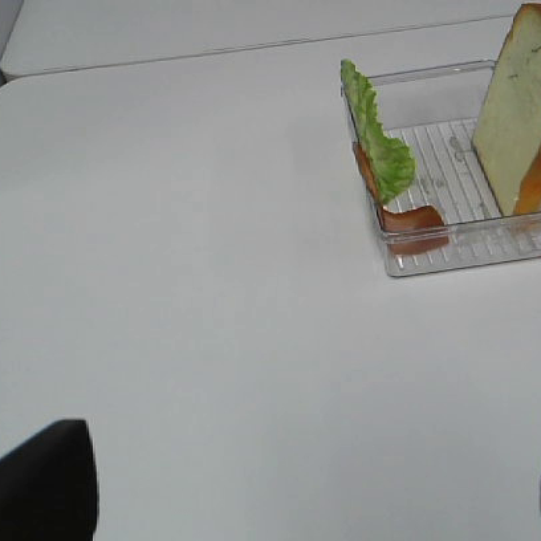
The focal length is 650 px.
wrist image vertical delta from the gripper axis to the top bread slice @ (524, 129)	Up 0.6 inches
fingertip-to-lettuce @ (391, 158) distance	15.0 inches
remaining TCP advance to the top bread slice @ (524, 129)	14.3 inches
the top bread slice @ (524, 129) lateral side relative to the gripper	Right
